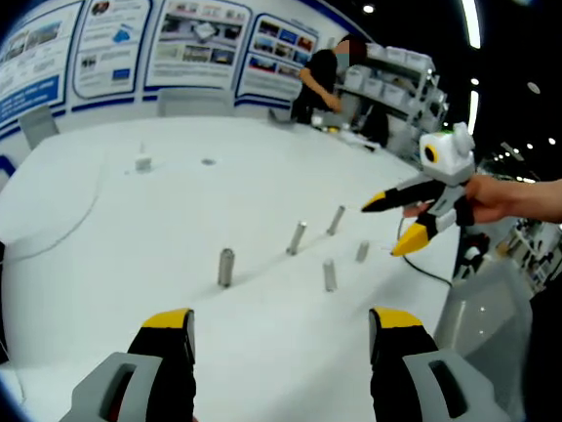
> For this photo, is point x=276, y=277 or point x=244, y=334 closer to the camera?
point x=244, y=334
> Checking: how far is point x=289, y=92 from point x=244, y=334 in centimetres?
277.7 cm
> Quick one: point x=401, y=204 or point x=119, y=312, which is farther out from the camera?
point x=401, y=204
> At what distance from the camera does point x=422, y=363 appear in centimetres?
4.7 cm
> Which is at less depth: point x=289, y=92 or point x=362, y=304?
point x=362, y=304
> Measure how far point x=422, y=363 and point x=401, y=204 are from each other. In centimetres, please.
28.1 cm
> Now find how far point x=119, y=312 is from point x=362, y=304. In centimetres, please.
31.0 cm
